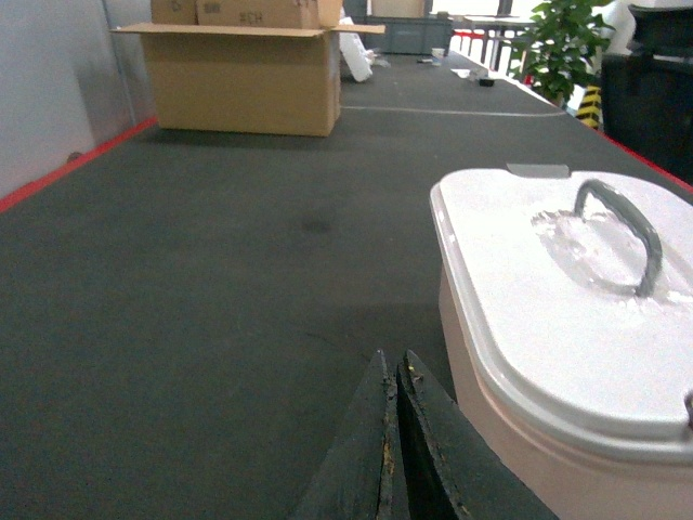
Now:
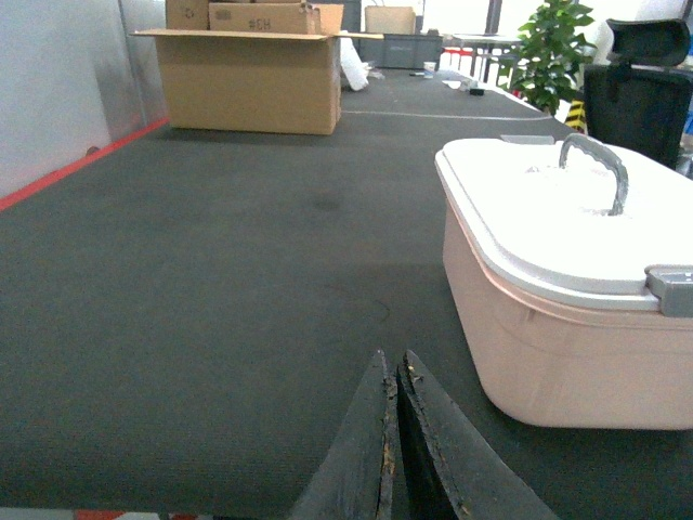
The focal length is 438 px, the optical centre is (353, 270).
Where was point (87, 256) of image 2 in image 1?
[48, 293]
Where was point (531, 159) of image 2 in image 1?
[541, 201]
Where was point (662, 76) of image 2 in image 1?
[686, 68]
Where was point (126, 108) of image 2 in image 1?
[111, 109]
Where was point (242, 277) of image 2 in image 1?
[215, 323]
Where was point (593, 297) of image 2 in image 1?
[617, 445]
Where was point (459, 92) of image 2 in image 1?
[468, 82]
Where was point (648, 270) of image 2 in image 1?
[688, 400]
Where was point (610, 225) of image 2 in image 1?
[637, 317]
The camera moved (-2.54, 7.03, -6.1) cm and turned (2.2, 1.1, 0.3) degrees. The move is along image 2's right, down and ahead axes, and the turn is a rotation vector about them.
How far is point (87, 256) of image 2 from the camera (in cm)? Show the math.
Match in image 1: (48, 293)
Lens distortion: small
Corrected for the turn = (48, 293) rotated by (-2.2, -1.1, -0.3) degrees = (35, 312)
Parallax in y = 312 - 256 = 56 px
Pixels from centre = 312 - 270 = 42 px
Depth = (focal length * move down - pixels from centre * move ahead) / parallax = (438 * 7.03 - 42 * (-6.1)) / 56 = (3079.14 - (-256.2)) / 56 = 3335.34 / 56 = 59.6 cm
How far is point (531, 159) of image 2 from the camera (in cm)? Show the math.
Match in image 1: (541, 201)
Lens distortion: small
Corrected for the turn = (541, 201) rotated by (-2.2, -1.1, -0.3) degrees = (530, 218)
Parallax in y = 218 - 159 = 59 px
Pixels from centre = 218 - 270 = -52 px
Depth = (focal length * move down - pixels from centre * move ahead) / parallax = (438 * 7.03 - (-52) * (-6.1)) / 59 = (3079.14 - 317.2) / 59 = 2761.94 / 59 = 46.8 cm
